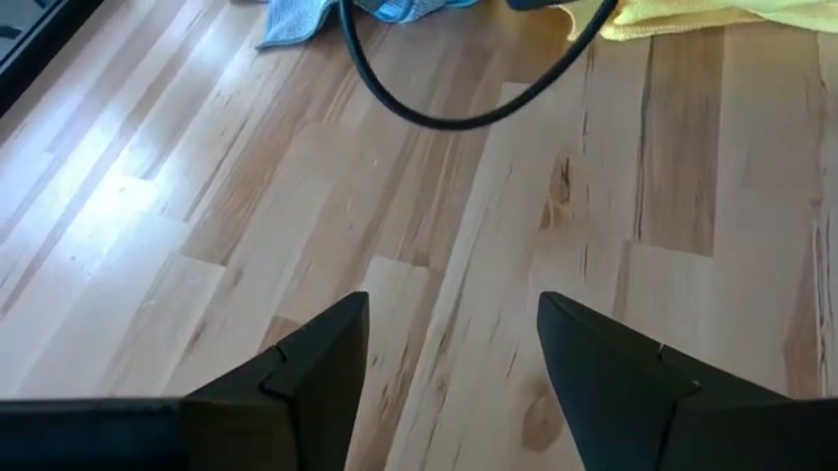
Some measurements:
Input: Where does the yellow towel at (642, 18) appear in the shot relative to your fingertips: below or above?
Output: above
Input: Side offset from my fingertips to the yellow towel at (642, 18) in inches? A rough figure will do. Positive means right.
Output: 5
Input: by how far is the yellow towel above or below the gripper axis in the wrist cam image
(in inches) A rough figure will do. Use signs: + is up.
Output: 4
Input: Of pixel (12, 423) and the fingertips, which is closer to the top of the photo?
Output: the fingertips
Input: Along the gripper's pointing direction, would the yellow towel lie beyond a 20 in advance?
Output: no
